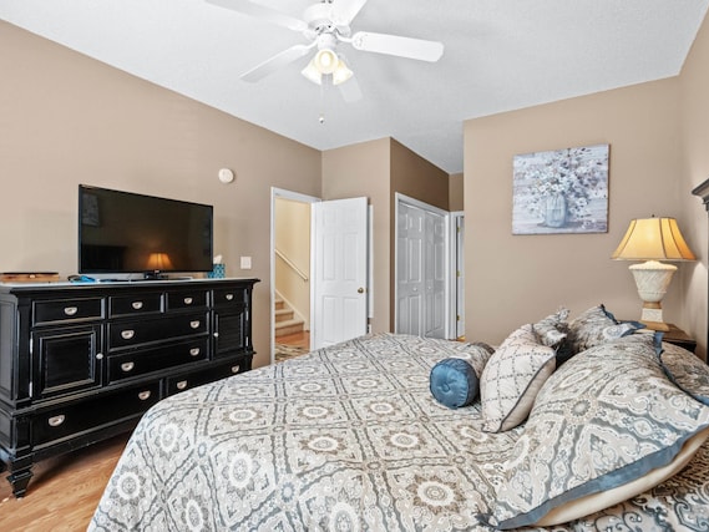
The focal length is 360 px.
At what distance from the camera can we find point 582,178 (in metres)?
3.13

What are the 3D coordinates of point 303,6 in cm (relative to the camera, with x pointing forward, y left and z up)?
(208, 30, 150)

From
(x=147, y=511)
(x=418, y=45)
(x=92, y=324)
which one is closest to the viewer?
(x=147, y=511)

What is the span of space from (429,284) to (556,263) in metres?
2.15

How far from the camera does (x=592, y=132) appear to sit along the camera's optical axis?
3119 millimetres

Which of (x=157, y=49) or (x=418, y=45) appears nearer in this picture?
(x=418, y=45)

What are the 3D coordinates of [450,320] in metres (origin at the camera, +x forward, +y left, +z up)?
(5.80, -1.56, -0.89)

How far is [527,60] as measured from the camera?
2622 millimetres

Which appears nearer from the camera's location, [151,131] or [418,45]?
[418,45]

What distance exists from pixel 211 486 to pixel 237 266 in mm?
2805

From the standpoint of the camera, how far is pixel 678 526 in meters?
0.65

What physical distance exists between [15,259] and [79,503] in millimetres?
1519

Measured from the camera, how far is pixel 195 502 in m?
1.08

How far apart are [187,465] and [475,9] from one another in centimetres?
264

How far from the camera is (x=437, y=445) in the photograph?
109 cm

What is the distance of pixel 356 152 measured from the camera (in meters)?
4.44

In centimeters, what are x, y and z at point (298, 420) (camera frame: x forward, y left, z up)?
(123, 19, -53)

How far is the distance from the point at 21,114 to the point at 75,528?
2.44 metres

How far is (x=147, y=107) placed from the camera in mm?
2959

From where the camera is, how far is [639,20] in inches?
85.6

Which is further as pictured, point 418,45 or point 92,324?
point 92,324

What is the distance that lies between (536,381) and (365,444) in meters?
0.60

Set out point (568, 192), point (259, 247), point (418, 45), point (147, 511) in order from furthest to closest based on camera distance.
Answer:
point (259, 247), point (568, 192), point (418, 45), point (147, 511)
